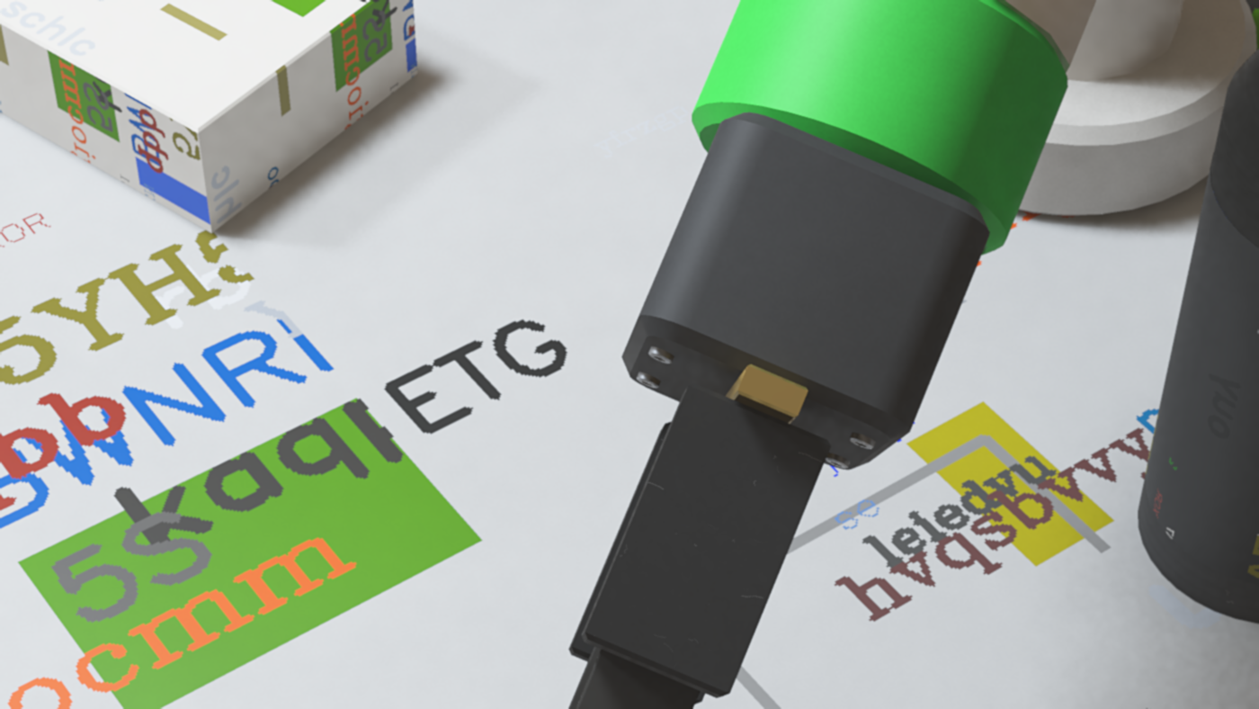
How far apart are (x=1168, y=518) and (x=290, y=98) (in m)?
0.28

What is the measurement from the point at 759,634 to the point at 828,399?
19.4 cm

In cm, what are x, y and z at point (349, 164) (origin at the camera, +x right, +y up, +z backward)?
(-8.5, 5.7, -82.7)

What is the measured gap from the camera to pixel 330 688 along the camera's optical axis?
2.256 feet

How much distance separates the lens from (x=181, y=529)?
2.376ft

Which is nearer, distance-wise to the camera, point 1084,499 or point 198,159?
point 1084,499

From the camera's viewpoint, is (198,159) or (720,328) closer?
(720,328)

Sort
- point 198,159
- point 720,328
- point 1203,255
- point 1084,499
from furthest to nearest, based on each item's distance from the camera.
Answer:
point 198,159
point 1084,499
point 1203,255
point 720,328

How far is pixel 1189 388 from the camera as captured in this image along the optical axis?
673 mm

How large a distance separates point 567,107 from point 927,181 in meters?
0.33

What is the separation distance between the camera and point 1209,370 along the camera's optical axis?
0.66 meters

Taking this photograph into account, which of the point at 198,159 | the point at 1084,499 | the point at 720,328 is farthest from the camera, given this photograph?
the point at 198,159

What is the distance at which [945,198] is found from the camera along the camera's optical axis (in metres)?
0.52

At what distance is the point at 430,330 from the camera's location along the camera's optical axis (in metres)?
0.78

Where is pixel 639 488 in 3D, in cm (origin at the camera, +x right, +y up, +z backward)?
(0.2, -2.8, -56.8)

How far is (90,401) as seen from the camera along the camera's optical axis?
0.76 metres

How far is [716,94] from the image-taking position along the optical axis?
545mm

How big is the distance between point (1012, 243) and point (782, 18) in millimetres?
281

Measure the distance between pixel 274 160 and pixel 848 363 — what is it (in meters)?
0.34

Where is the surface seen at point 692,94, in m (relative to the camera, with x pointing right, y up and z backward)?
(0.020, 0.081, -0.851)

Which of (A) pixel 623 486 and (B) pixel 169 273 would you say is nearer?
(A) pixel 623 486

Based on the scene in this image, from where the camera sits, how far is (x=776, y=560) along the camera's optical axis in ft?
1.68

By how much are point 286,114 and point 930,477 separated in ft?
0.72
